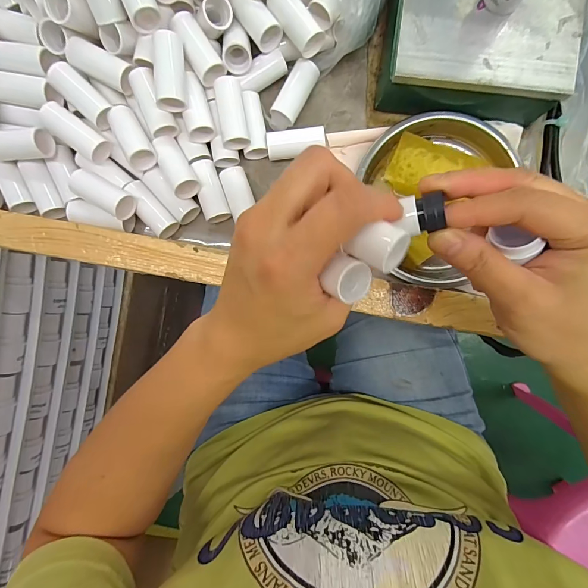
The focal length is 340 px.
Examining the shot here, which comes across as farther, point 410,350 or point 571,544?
point 571,544

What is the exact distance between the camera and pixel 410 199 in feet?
0.57

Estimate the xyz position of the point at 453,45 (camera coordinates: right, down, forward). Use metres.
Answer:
(0.108, -0.168, 0.229)

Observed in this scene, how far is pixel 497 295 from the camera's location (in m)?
0.17

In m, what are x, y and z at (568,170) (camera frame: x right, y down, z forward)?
(0.199, -0.089, 0.246)

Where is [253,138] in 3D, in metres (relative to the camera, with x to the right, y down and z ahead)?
(-0.032, -0.121, 0.265)

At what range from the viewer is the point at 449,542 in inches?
8.15

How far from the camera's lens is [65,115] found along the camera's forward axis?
0.823 feet

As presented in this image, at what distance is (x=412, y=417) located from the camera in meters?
0.37

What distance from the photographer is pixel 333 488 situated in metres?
0.28

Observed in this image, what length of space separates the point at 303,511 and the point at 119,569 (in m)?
0.13

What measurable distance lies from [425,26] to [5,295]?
1.315 ft

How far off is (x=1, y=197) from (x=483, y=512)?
1.577 ft

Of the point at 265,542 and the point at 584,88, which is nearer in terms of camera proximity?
the point at 265,542

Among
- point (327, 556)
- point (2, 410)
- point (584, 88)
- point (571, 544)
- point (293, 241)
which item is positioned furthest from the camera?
point (571, 544)

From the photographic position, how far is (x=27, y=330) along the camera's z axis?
331 mm

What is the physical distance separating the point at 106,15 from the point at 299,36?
0.440ft

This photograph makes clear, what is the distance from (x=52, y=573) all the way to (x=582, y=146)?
446mm

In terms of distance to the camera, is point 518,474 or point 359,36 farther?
point 518,474

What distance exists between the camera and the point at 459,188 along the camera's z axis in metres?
0.17

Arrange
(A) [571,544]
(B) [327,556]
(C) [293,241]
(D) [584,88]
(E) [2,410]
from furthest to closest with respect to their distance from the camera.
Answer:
(A) [571,544]
(E) [2,410]
(D) [584,88]
(B) [327,556]
(C) [293,241]

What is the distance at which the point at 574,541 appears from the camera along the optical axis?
50.2 centimetres

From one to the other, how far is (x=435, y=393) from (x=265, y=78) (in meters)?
0.35
